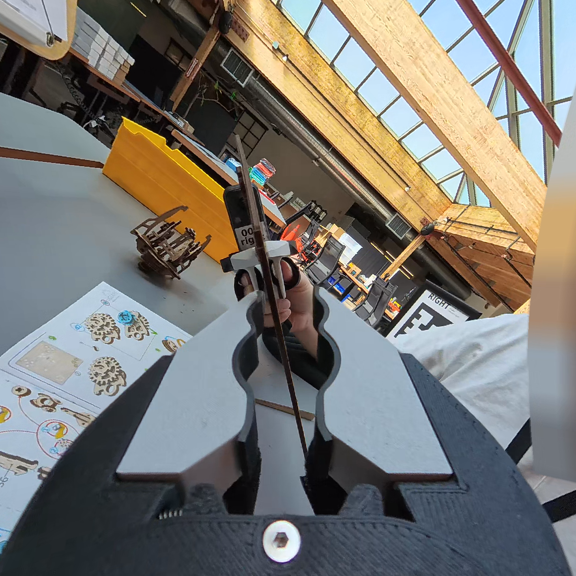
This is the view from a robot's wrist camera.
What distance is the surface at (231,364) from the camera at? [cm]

approx. 8.9cm

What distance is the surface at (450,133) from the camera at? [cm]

approx. 436.3cm

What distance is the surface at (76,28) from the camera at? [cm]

approx. 262.6cm

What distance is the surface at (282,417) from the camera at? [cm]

approx. 33.9cm

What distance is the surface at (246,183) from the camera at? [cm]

approx. 17.1cm

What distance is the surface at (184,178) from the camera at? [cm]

approx. 59.6cm

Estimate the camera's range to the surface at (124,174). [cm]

approx. 60.1cm

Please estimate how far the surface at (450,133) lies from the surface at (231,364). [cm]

approx. 518.6cm

